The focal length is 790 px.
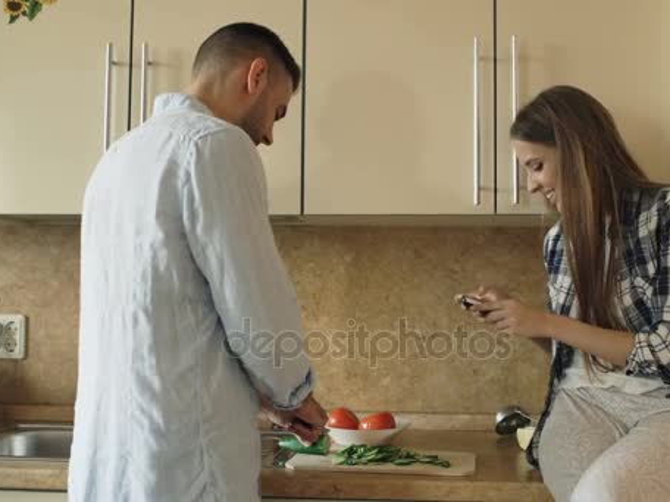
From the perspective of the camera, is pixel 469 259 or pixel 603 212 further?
pixel 469 259

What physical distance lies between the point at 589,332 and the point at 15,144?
1.24m

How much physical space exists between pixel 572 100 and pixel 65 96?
105 cm

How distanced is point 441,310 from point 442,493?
0.65 metres

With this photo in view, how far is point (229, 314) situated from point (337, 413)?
0.70 meters

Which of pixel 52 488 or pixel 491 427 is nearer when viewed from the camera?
pixel 52 488

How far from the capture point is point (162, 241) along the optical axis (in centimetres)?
105

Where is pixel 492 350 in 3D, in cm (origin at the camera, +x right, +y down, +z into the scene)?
(39, 24, 191)

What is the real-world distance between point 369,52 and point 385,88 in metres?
0.08

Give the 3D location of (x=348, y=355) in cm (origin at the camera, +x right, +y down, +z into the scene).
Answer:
(3, 26, 194)

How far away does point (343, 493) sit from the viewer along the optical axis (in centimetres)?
136

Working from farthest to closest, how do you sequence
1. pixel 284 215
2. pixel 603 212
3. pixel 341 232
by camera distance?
pixel 341 232 > pixel 284 215 > pixel 603 212

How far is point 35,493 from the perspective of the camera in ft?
4.77

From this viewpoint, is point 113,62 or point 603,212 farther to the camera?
point 113,62

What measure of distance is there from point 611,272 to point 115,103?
3.47ft

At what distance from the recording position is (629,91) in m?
1.55

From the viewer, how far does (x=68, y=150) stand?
66.8 inches

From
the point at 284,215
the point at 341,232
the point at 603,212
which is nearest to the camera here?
the point at 603,212

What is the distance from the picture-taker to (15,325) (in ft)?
6.68

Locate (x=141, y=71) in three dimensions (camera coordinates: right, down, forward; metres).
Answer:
(-0.40, -0.38, 1.67)

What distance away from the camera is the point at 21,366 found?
204 cm

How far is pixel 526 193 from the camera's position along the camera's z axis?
1570 millimetres

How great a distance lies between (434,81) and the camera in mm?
1596
